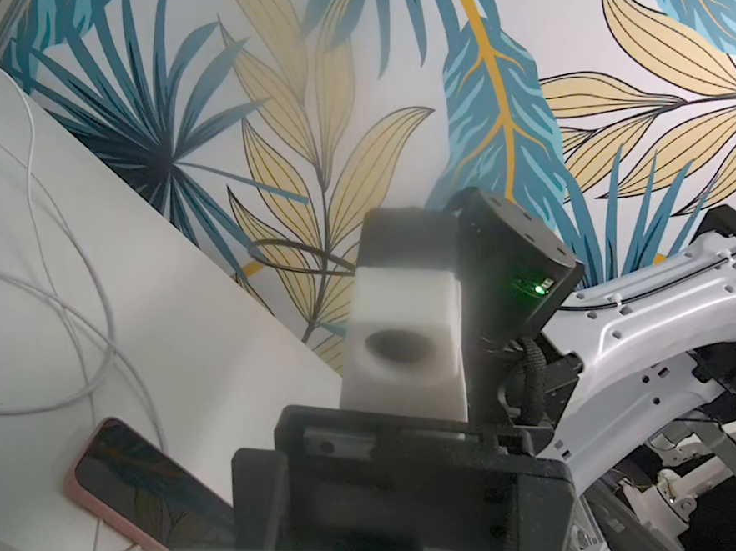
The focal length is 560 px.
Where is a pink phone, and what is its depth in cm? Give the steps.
Pixel: (126, 480)
Edges: (130, 539), (179, 467)
Apparent size = sqrt((179 - 130)^2 + (539 - 467)^2) = 87 px
Real size ≈ 6.5 cm
Distance from the camera = focal length * real size / apparent size = 560 * 6.5 / 87 = 41.8 cm
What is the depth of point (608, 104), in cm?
70.7
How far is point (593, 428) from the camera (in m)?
0.480
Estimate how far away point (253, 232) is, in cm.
81.4
